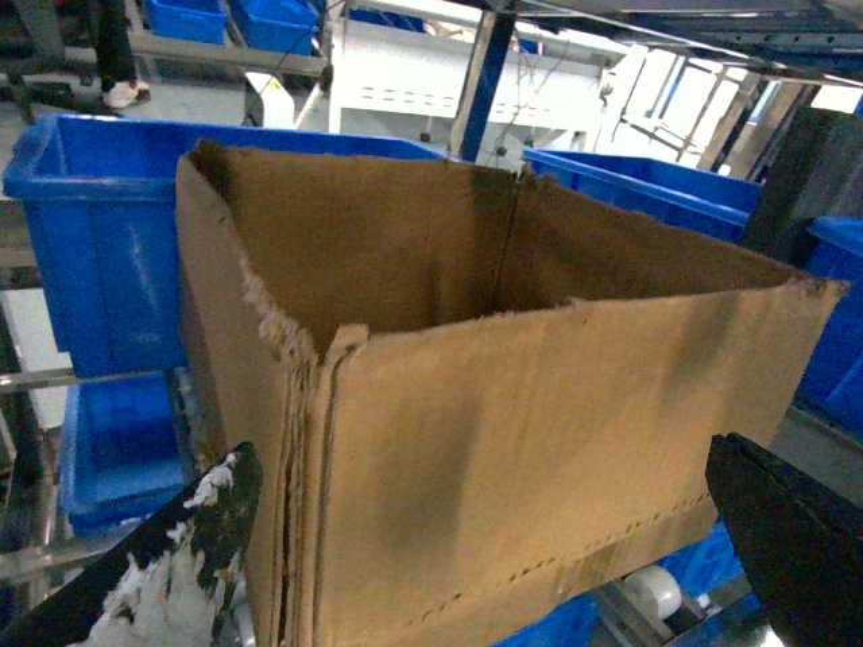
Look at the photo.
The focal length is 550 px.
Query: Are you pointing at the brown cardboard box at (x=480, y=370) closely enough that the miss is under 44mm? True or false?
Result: True.
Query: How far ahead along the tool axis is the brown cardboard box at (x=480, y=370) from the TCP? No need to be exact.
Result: 3in.
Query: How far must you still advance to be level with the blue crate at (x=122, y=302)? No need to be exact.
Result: 13in.
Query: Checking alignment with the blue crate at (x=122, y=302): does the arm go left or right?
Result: Left.
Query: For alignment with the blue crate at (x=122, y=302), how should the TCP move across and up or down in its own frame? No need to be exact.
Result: Left 11in, down 5in.
